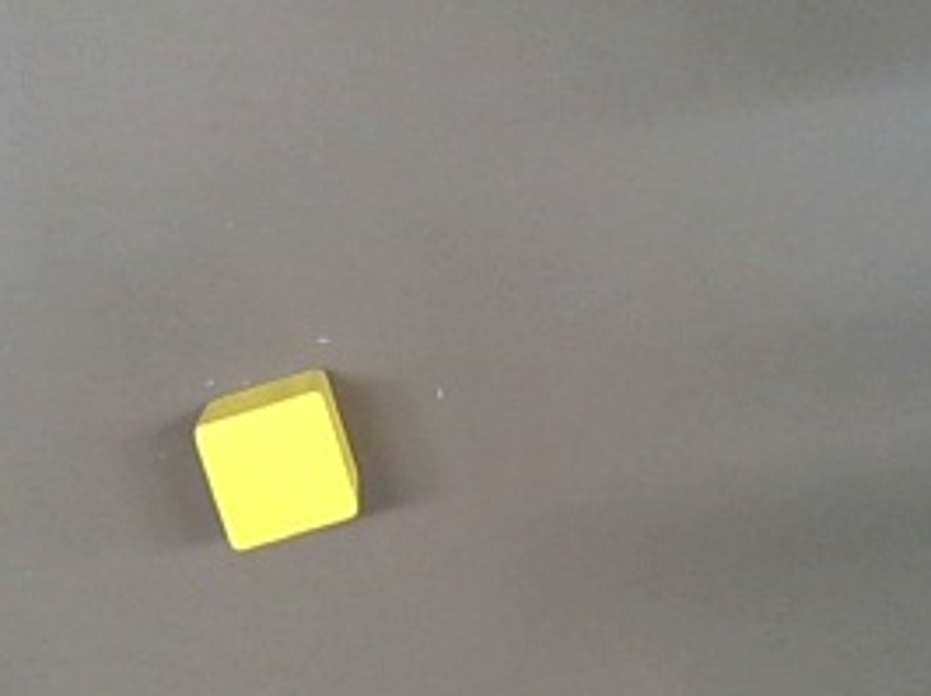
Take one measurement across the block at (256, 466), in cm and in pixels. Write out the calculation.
Actual span ≈ 5.4 cm
Opposite edges: (204, 482), (348, 440)
Span in pixels = √((348 - 204)² + (482 - 440)²) = 150 px
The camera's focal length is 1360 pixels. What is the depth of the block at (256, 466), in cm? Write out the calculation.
Depth = focal length × actual span / span in pixels = 1360 × 5.4 / 150 = 49.0 cm
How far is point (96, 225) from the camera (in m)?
0.531
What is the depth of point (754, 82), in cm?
51.4
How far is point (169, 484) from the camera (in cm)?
54.6
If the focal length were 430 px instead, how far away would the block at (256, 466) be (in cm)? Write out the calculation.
Depth = focal length × actual span / span in pixels = 430 × 5.4 / 150 = 15.5 cm
